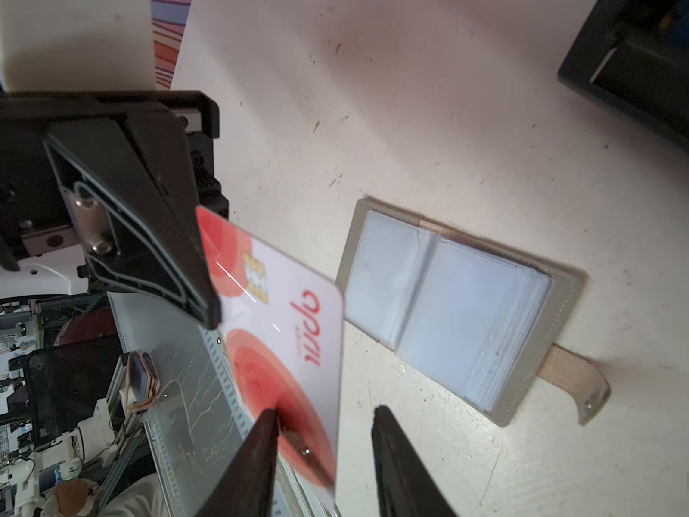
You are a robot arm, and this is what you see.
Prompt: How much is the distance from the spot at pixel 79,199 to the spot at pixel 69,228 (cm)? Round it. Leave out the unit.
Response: 4

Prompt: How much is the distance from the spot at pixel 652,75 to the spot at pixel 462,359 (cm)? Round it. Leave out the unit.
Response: 16

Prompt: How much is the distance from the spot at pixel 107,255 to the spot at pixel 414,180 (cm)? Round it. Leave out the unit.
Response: 20

